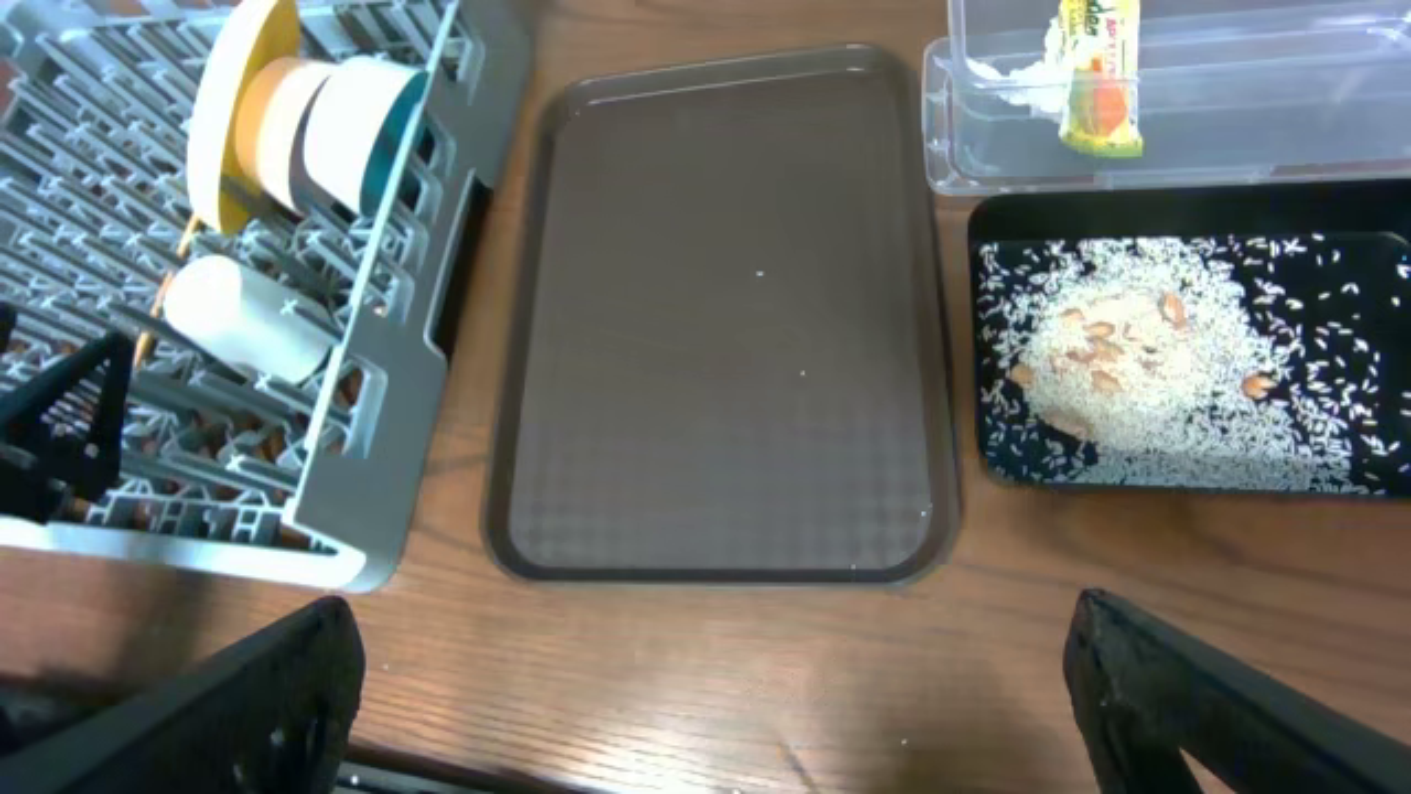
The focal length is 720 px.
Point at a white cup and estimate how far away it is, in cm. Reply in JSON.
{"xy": [228, 307], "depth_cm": 46.2}
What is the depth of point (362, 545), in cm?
45.6
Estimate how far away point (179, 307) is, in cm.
46.6
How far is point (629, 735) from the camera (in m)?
0.419
